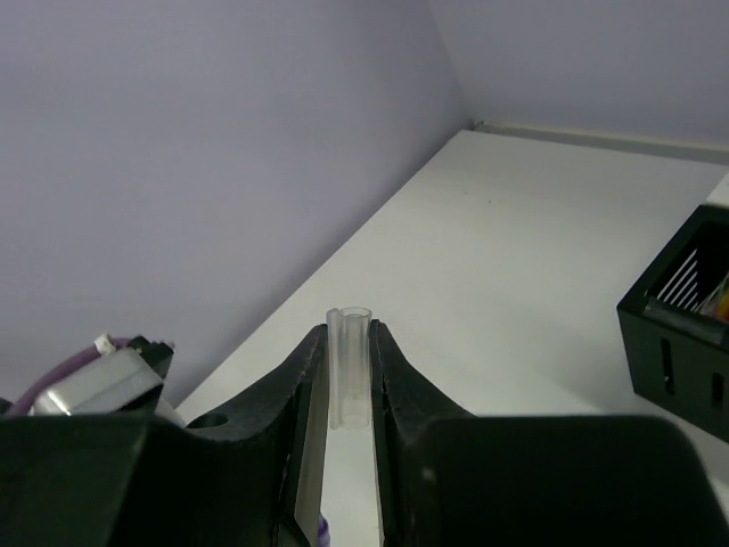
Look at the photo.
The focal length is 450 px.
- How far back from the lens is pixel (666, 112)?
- Around 0.547 m
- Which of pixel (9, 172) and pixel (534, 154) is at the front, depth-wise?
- Pixel (9, 172)
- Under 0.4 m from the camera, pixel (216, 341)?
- No
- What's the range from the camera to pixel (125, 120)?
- Around 0.544 m
